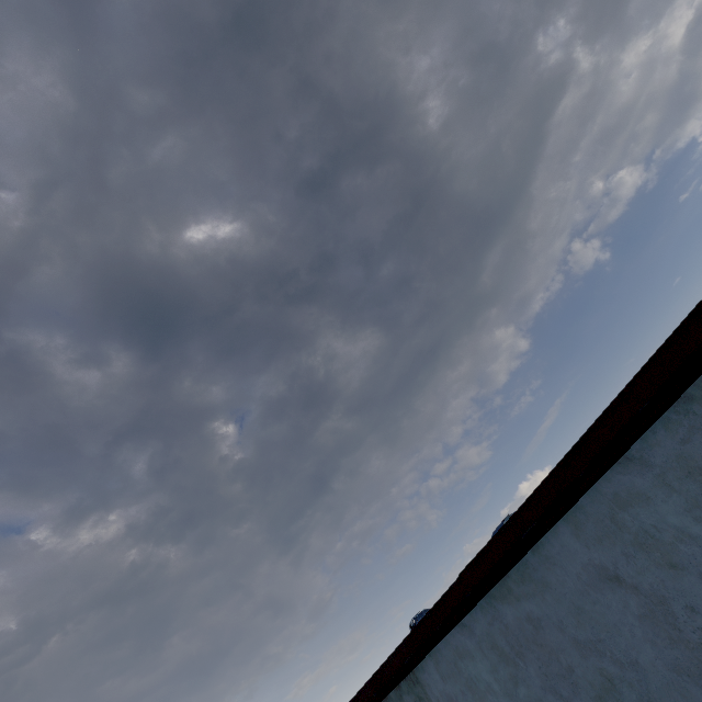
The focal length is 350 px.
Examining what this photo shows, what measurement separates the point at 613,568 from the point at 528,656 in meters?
1.27

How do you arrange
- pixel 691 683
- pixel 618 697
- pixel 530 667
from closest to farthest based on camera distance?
pixel 691 683, pixel 618 697, pixel 530 667

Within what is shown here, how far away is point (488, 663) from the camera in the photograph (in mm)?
3457

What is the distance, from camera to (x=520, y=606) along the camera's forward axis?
321 centimetres

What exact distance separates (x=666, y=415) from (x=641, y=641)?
5.42 ft

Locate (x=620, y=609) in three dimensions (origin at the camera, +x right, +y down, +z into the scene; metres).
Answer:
(2.01, 1.93, 2.62)

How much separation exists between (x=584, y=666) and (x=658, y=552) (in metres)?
1.21

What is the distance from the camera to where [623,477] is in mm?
2611

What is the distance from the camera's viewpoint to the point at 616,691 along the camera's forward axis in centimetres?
264

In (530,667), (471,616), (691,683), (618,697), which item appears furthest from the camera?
(471,616)

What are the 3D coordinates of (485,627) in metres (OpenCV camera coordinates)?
(1.33, 2.75, 3.49)

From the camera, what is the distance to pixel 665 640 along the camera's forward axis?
242cm

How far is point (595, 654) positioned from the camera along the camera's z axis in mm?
2750

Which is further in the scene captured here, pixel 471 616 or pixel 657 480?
pixel 471 616

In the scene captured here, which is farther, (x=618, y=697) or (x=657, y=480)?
(x=618, y=697)

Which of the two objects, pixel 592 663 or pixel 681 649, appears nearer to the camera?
pixel 681 649

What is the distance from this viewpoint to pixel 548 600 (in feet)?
9.91

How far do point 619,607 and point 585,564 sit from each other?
0.31 metres

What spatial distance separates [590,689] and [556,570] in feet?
2.78

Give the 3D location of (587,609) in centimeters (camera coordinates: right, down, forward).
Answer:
(188, 206, 279)

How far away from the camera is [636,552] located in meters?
2.55

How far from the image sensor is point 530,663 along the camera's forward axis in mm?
3141

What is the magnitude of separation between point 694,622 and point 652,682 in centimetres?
60
